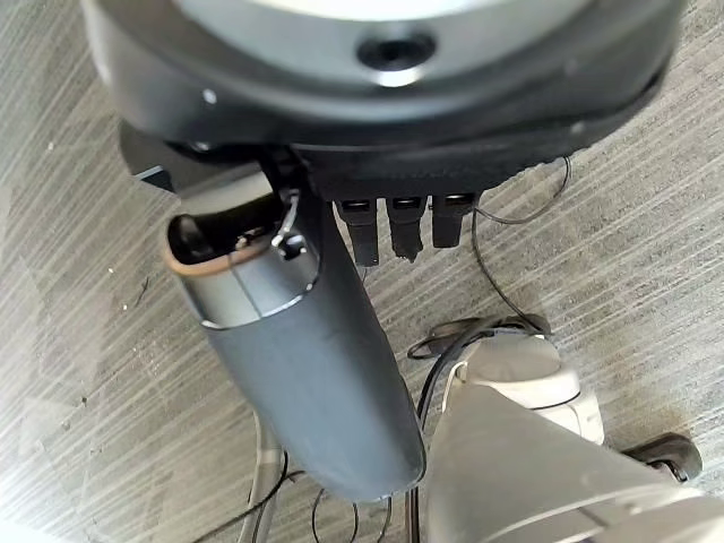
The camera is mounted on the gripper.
Seen from the camera, pixel (694,117) lies at a depth of 19.5 inches.
Pixel (283,401) sits 3.0 inches from the camera.
In camera coordinates, pixel (634,379) has a depth of 21.5 inches.
Looking at pixel (302,332) and pixel (720,338), the camera sits closer to pixel (302,332).
